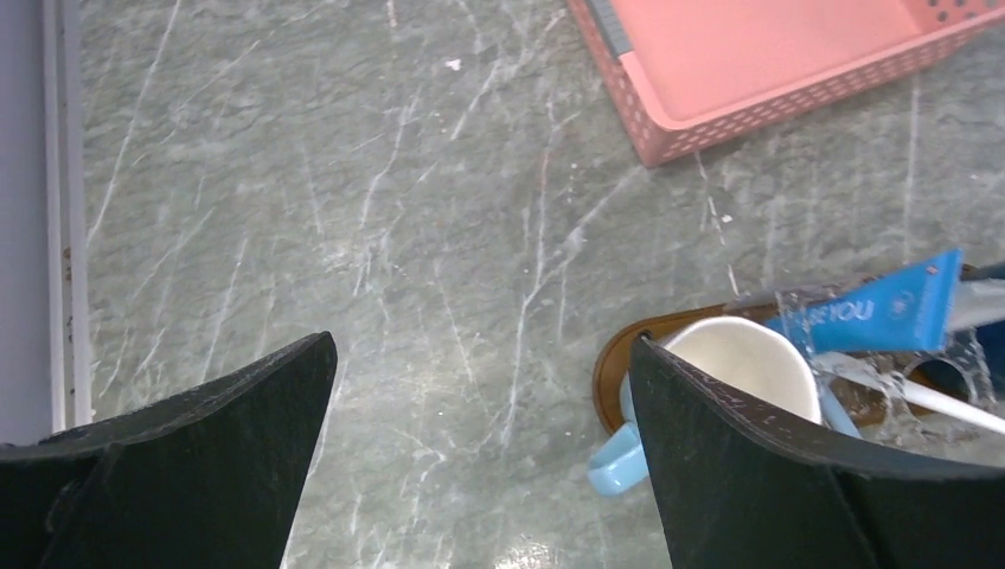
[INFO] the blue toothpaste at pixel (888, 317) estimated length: 7 cm
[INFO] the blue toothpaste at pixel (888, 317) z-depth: 23 cm
